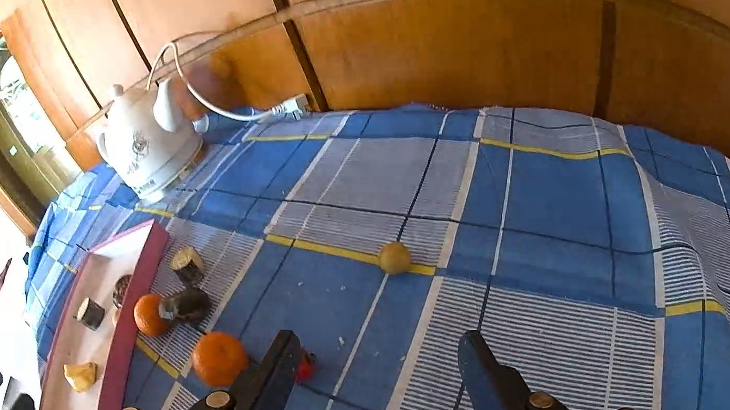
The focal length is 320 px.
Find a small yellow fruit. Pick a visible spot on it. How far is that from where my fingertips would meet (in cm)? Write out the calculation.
Where the fingertips would meet: at (381, 337), depth ≈ 12.9 cm
Small yellow fruit: at (394, 256), depth ≈ 23.1 cm
Ahead = object depth − fingertip depth = 23.1 − 12.9 = 10.2 cm
Right of the fingertips ≈ 1.1 cm
Down from the fingertips ≈ -3.1 cm
Total distance = √(ahead² + right² + down²) = √(10.2² + 1.1² + (-3.1)²) = 10.7 cm
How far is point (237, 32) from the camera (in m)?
0.376
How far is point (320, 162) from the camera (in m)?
0.352
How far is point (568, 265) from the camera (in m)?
0.206
